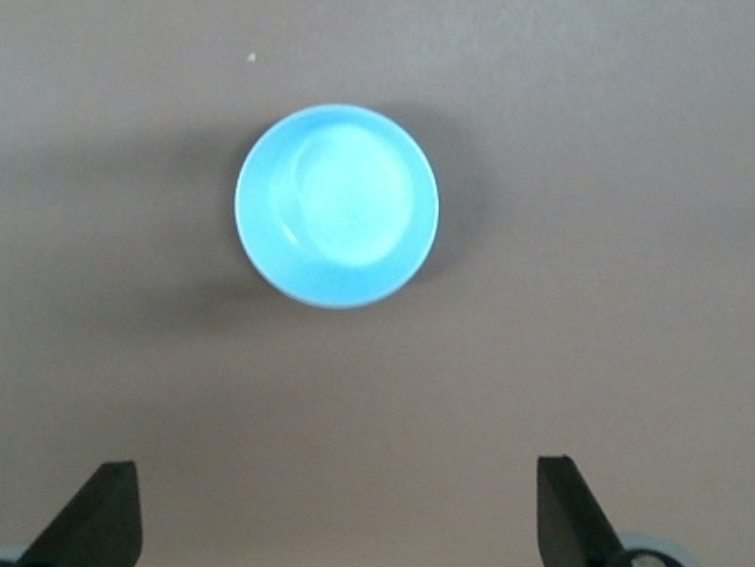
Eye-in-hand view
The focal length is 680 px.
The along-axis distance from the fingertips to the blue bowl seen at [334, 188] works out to 28.9 cm.
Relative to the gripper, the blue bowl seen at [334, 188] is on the left.
